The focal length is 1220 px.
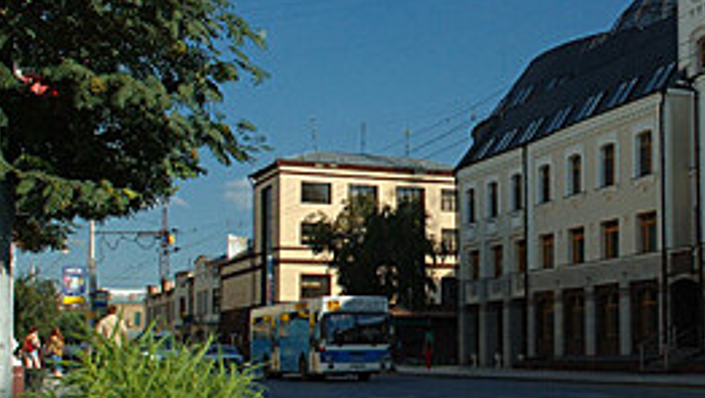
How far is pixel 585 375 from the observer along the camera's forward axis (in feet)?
137

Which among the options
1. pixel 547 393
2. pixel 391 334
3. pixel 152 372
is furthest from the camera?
pixel 391 334

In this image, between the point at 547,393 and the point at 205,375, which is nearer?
the point at 205,375

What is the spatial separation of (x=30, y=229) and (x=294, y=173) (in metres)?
62.4

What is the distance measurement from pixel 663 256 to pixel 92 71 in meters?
34.6

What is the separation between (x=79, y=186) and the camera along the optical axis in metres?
10.7

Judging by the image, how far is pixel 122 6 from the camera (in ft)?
34.2

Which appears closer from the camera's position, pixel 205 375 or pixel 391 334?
pixel 205 375

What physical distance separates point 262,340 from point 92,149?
3617 centimetres

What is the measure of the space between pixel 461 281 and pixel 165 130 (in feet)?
163

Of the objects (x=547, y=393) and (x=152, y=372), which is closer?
(x=152, y=372)

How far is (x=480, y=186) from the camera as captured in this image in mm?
59458

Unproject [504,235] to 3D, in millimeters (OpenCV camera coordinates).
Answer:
(7076, 1691, 56527)

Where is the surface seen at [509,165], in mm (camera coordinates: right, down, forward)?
(7293, -1557, 56257)

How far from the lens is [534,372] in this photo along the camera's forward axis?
47637 millimetres

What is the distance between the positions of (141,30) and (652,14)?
46259 millimetres

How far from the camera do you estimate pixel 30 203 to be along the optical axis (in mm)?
10924

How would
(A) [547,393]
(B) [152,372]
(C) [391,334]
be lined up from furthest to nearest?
(C) [391,334] → (A) [547,393] → (B) [152,372]

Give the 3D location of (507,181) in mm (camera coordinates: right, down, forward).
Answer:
(7205, -813, 56549)

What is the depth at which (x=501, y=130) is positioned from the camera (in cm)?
5962

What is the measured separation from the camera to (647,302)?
144 feet

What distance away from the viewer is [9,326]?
40.1 feet

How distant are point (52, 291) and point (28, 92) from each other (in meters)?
48.4
